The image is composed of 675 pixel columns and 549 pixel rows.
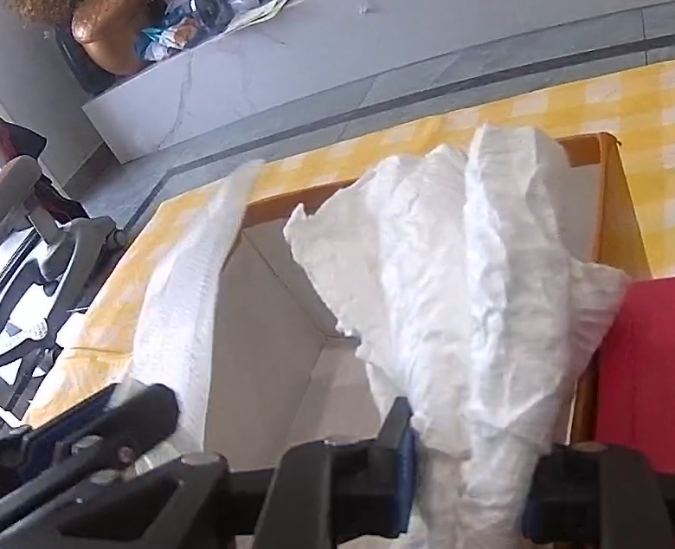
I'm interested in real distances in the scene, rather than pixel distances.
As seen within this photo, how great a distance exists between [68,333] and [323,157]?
109.6 cm

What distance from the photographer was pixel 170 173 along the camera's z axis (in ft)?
6.398

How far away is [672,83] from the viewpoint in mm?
400

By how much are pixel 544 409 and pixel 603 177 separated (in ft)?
0.417

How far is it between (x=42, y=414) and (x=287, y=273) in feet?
1.013

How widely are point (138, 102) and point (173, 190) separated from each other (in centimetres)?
44.4

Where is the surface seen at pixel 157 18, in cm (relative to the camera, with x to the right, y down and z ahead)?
(-62.8, -83.3, 199.6)

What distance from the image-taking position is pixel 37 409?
0.529 meters

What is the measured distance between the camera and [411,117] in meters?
1.413

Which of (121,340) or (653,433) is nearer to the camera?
(653,433)

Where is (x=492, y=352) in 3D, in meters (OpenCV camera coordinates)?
(0.027, 0.013, 0.110)

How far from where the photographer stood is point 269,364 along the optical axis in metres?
0.343

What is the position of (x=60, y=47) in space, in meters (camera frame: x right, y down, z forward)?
(-1.012, -0.776, 2.053)

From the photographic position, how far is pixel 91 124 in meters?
2.353

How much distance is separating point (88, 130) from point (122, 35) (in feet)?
1.738

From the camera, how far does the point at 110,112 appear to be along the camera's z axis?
212.9 centimetres

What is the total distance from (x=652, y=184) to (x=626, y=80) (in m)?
0.135

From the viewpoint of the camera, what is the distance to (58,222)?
1749 mm

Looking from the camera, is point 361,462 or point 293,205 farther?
point 293,205

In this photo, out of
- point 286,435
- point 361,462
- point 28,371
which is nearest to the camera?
point 361,462

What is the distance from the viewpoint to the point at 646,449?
5.12 inches

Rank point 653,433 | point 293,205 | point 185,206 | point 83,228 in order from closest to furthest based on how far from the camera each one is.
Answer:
point 653,433, point 293,205, point 185,206, point 83,228

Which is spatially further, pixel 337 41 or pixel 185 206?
pixel 337 41
